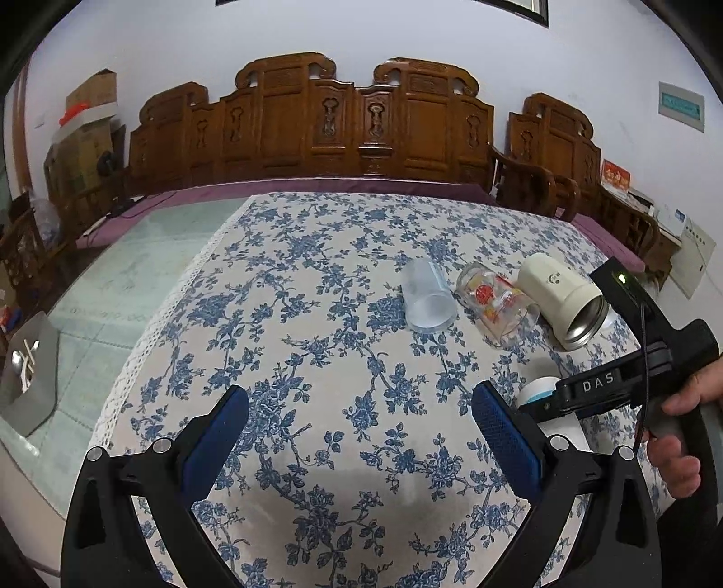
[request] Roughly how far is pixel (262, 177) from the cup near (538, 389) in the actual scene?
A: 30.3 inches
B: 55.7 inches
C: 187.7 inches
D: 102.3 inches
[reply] B
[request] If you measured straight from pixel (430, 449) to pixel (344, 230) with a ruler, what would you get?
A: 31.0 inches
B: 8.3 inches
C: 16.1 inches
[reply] C
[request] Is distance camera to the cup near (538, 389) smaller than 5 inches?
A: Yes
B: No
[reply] B
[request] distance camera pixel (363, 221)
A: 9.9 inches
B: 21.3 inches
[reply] B
